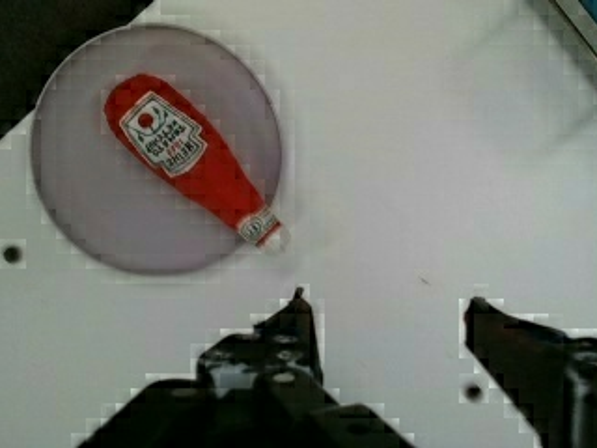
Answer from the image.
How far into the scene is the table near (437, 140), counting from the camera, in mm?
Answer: Roughly 559 millimetres
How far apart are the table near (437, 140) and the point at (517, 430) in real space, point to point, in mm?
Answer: Roughly 291 millimetres
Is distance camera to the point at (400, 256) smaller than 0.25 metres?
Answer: Nope
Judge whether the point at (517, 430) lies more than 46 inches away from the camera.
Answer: Nope
